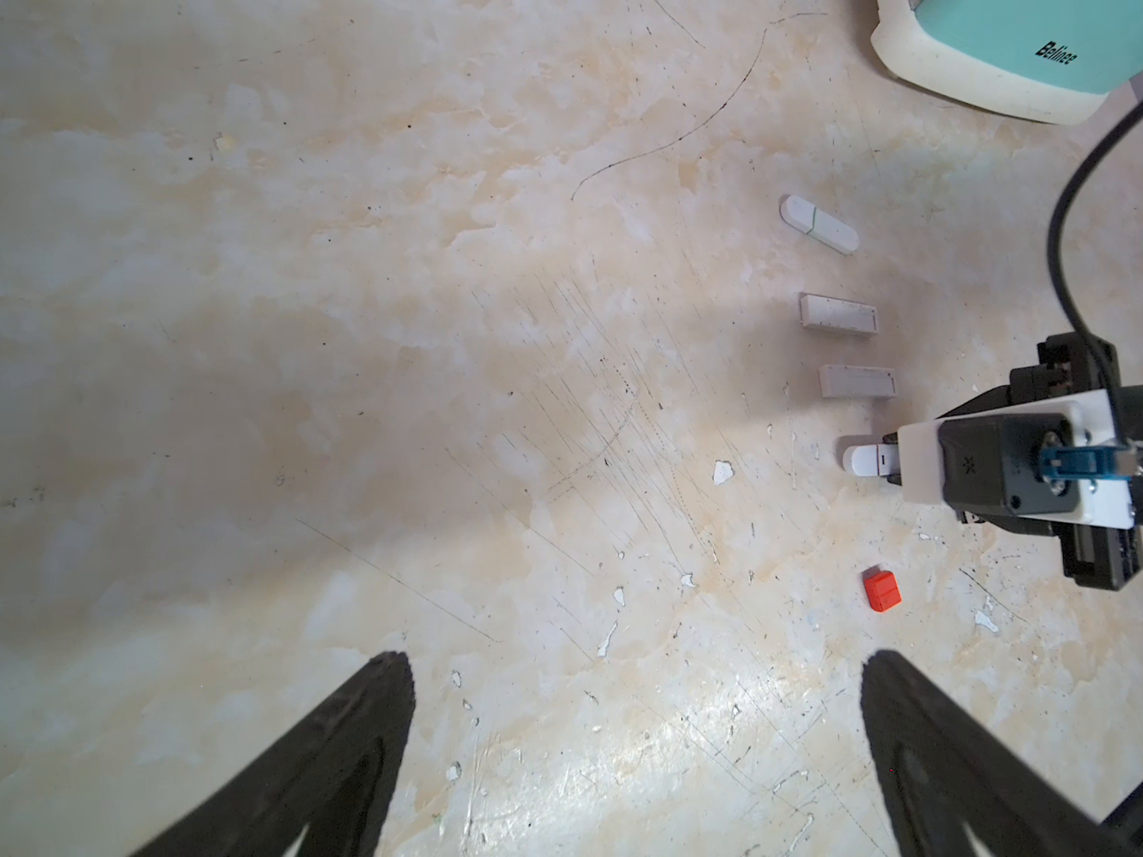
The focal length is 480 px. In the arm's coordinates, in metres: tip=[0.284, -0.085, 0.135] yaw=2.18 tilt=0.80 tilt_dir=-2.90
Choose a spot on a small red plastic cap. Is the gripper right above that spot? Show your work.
Small red plastic cap: at (880, 584)
Where the gripper would land: (533, 610)
Offset right in the picture: about 0.193 m
Offset up in the picture: about 0.004 m
Picture right, in the arm's axes = (cos(yaw), sin(yaw)) = (cos(2.18), sin(2.18)) = (-0.572, 0.820)
Picture up, in the arm's axes = (-sin(yaw), cos(yaw)) = (-0.820, -0.572)
Move = offset right * picture right + offset up * picture up = 0.193 * (-0.572, 0.820) + 0.004 * (-0.820, -0.572) = (-0.114, 0.156) m
Target = tip + move = (0.284, -0.085) + (-0.114, 0.156) = (0.170, 0.071) m
Distance to move = sqrt((-0.114)^2 + 0.156^2) = 0.193 m
Lined up (within 0.02 m)? 0.193 >= 0.02, so no
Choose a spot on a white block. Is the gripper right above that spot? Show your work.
White block: at (828, 313)
Where the gripper would land: (533, 610)
Offset right in the picture: about 0.172 m
Offset up in the picture: about 0.154 m
Picture right, in the arm's axes = (cos(yaw), sin(yaw)) = (cos(2.18), sin(2.18)) = (-0.572, 0.820)
Picture up, in the arm's axes = (-sin(yaw), cos(yaw)) = (-0.820, -0.572)
Move = offset right * picture right + offset up * picture up = 0.172 * (-0.572, 0.820) + 0.154 * (-0.820, -0.572) = (-0.225, 0.053) m
Target = tip + move = (0.284, -0.085) + (-0.225, 0.053) = (0.059, -0.032) m
Distance to move = sqrt((-0.225)^2 + 0.053^2) = 0.231 m
Lined up (within 0.02 m)? 0.231 >= 0.02, so no
